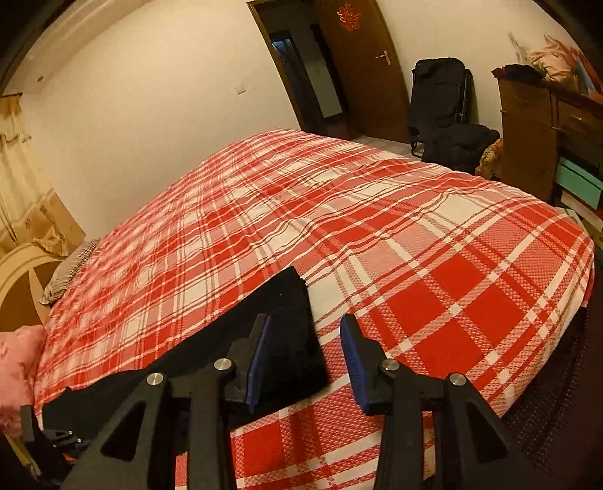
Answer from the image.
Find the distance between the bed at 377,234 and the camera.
about 22.7 centimeters
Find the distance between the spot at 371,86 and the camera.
about 191.1 centimeters
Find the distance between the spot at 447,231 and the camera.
about 17.4 centimeters
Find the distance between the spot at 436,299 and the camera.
about 13.3 centimeters
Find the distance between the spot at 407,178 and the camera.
about 33.9 centimeters
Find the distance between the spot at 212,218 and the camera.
about 54.7 centimeters
